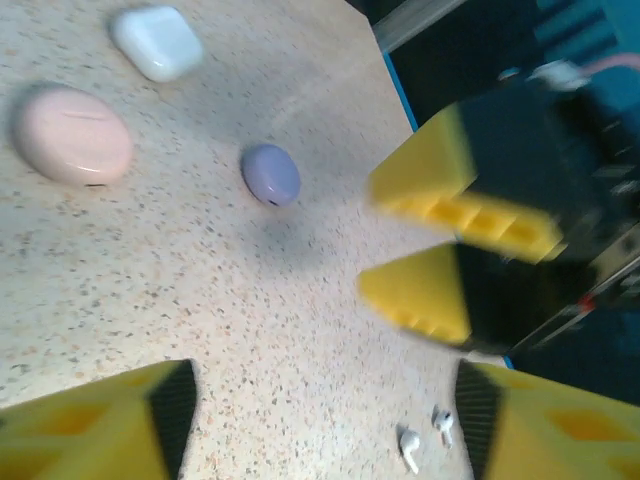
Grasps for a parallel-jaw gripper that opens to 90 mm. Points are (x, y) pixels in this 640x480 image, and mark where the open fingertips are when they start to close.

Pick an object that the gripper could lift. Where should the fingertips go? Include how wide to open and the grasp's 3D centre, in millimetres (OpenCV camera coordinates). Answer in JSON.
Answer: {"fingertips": [[239, 139], [289, 219]], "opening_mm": 70, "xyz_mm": [-42, -45, 296]}

